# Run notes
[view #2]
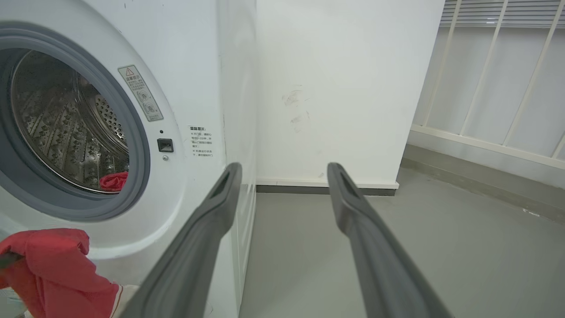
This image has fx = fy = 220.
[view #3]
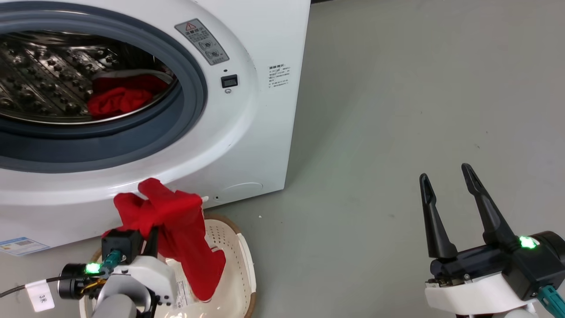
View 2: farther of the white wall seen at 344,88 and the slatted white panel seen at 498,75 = slatted white panel
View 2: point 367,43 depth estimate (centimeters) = 82.8
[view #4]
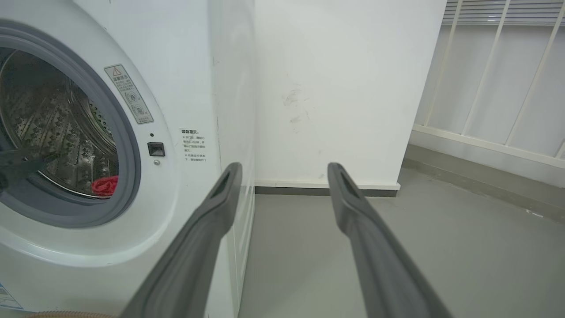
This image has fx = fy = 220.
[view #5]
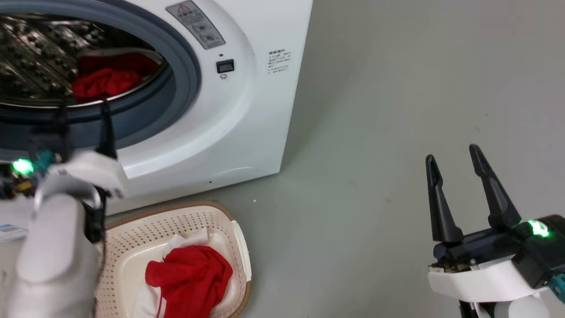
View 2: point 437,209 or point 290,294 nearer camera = point 290,294
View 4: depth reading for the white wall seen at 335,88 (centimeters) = 88.0
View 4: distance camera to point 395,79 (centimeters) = 86.1
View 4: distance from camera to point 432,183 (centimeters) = 123.5
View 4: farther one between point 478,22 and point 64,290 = point 478,22
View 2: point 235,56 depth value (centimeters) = 37.7
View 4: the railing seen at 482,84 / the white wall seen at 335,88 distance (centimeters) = 100.8
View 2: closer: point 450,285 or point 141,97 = point 141,97
